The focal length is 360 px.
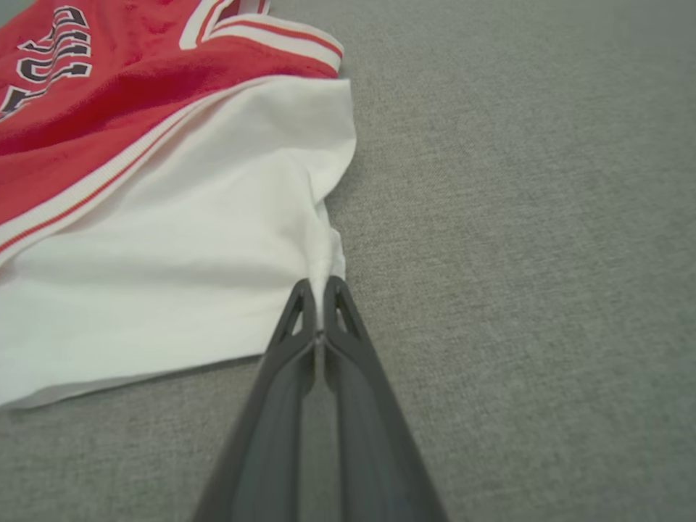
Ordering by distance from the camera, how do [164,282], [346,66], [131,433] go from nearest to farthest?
[131,433] → [164,282] → [346,66]

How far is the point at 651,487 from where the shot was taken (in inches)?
3.61

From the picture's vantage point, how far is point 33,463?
0.289 ft

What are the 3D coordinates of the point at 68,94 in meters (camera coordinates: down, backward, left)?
(-0.075, -0.144, 0.125)

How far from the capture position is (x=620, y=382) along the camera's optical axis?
10.5cm

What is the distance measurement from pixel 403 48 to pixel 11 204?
21.0 centimetres

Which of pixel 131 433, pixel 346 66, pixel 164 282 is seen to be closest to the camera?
pixel 131 433

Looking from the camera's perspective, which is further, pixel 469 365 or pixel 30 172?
pixel 30 172

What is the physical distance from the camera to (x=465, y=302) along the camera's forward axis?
0.381ft

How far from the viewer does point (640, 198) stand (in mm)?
142

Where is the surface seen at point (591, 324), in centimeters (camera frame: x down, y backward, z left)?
(1.9, -11.4, -7.2)

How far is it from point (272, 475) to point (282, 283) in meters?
0.064

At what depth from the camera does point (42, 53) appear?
21.0 cm

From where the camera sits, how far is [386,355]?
10.6 centimetres

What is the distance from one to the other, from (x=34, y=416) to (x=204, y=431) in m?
0.054

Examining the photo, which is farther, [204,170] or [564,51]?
[564,51]

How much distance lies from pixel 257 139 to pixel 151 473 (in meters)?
0.113

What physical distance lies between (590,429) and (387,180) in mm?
100

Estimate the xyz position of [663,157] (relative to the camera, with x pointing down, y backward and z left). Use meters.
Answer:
(-0.042, -0.155, -0.127)

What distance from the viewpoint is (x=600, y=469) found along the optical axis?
0.306 feet

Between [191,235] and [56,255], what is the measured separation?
0.152ft

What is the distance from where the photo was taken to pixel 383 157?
0.152m

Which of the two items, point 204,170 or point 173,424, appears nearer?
point 173,424
